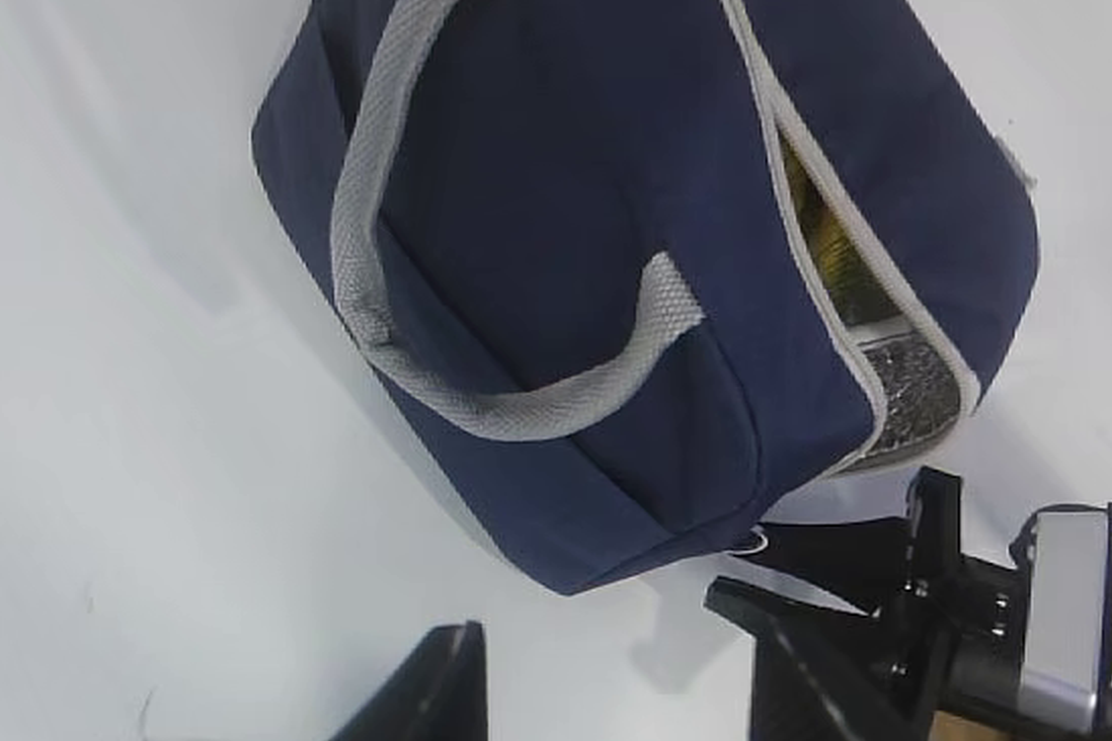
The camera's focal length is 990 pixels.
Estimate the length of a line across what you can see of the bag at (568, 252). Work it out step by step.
True span ~ 21.2 cm
Endpoints: (379, 375), (918, 26)
Span in pixels = sqrt((918 - 379)**2 + (375 - 26)**2) = 642 px
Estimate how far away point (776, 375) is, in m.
0.270
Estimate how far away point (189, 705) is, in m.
0.377
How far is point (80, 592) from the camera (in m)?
0.370
